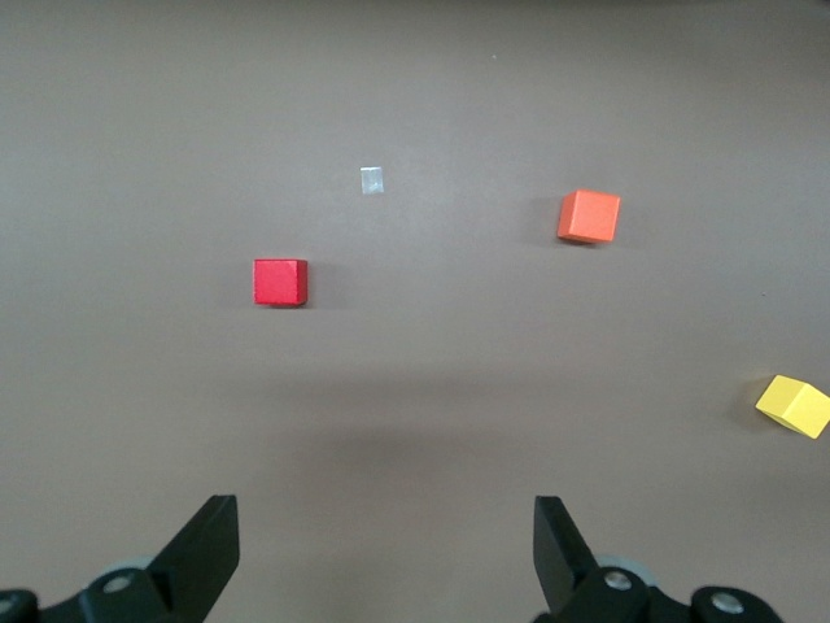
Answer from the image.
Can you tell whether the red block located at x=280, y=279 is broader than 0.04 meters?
yep
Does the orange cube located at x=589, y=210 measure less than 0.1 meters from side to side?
yep
